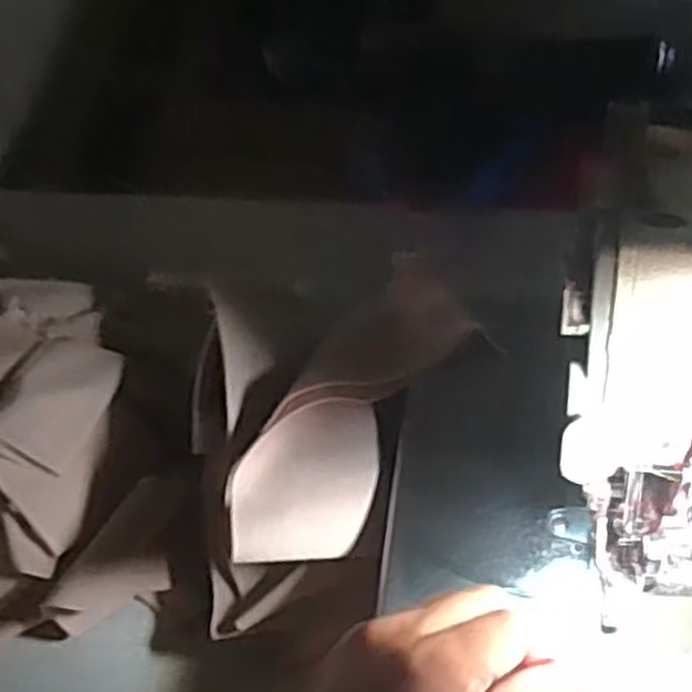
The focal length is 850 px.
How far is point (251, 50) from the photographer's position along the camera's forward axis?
1.847 m

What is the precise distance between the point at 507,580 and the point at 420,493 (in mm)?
59

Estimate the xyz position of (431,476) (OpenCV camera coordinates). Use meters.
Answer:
(0.038, 0.058, 0.371)

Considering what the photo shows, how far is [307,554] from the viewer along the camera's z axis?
36.7cm

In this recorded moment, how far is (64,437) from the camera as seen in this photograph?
0.450 metres

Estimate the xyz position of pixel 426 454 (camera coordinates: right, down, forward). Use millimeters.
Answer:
(36, 49, 380)

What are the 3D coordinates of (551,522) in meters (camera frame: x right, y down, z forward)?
(0.084, 0.073, 0.340)

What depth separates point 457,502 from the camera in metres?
0.359

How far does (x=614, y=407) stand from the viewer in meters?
0.272

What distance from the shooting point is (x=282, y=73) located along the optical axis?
5.929 ft

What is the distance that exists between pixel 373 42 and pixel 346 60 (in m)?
0.117

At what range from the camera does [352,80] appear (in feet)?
6.078

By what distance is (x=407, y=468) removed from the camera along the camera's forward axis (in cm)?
37.7

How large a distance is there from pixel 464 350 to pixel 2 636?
0.273m

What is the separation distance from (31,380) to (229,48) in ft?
4.906

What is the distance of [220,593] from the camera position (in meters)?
0.420

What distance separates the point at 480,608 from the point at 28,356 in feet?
0.974

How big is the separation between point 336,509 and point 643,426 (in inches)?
6.13
